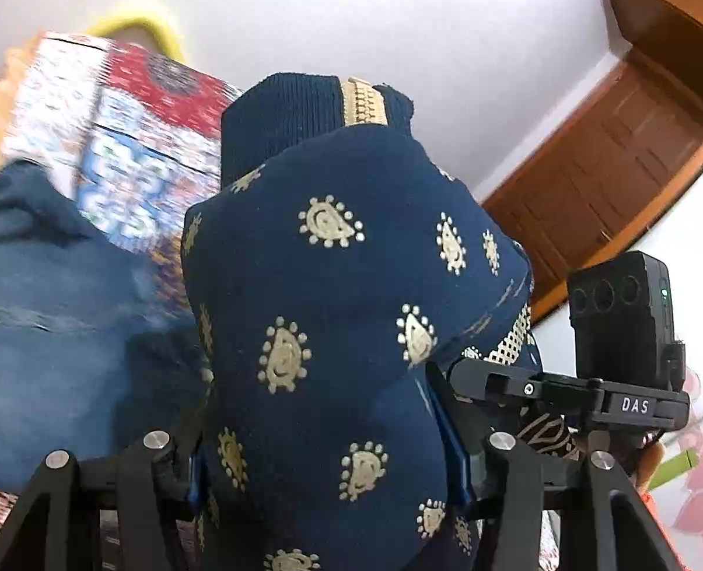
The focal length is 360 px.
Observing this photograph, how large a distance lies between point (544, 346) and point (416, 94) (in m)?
1.211

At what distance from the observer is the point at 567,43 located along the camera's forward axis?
1.366m

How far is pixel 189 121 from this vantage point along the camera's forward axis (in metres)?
0.438

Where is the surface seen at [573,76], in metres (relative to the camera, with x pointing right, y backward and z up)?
(1.375, -1.584, 1.253)

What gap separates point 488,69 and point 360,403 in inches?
72.89

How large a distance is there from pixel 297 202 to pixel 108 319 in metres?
0.291

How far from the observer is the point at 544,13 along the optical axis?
1180 millimetres

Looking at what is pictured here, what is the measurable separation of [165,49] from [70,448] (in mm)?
1203

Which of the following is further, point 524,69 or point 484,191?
point 484,191

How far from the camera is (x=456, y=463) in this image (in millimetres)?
73

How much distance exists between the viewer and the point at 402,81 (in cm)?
135.7

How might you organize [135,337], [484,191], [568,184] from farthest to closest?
1. [484,191]
2. [568,184]
3. [135,337]

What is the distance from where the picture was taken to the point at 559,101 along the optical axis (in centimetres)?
173.8

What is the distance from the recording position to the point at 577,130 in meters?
1.708

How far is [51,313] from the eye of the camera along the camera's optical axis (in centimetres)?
22.5

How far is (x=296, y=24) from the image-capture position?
99.9 cm

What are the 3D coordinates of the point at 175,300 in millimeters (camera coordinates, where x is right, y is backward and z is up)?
(-178, -331, -15)

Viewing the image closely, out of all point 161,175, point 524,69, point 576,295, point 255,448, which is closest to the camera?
point 255,448

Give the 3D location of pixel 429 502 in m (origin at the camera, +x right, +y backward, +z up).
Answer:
(0.018, -0.068, -0.049)

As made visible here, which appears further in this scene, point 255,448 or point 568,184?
point 568,184

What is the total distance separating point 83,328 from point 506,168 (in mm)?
2331

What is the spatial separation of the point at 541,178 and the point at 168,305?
7.114 feet

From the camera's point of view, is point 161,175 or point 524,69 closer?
point 161,175
